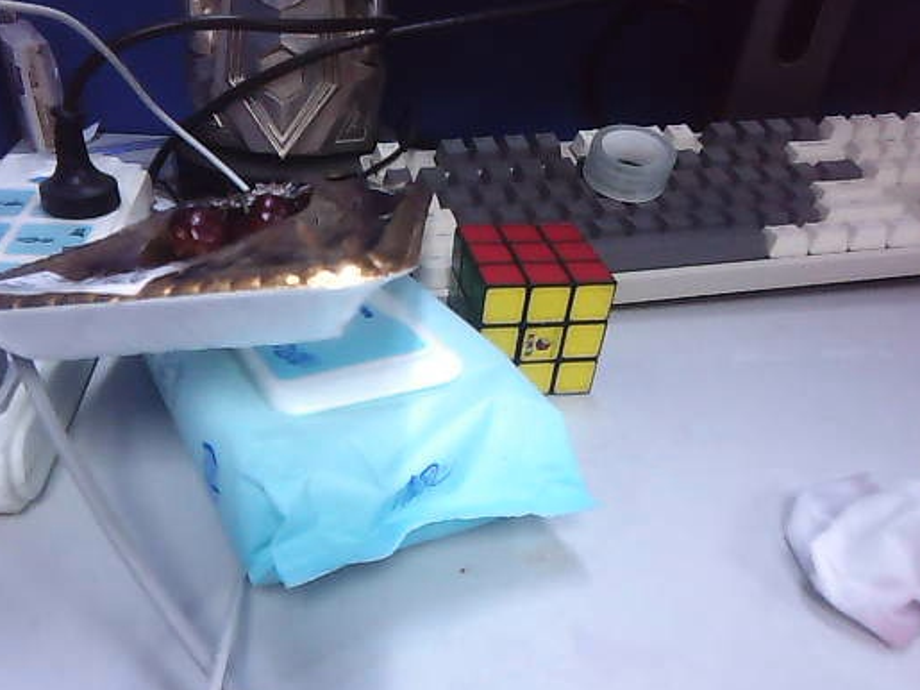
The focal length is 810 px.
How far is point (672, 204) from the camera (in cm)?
42.1
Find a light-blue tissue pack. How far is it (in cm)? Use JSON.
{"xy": [318, 494], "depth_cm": 24.6}
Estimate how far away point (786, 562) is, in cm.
28.2
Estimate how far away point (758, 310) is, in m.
0.414
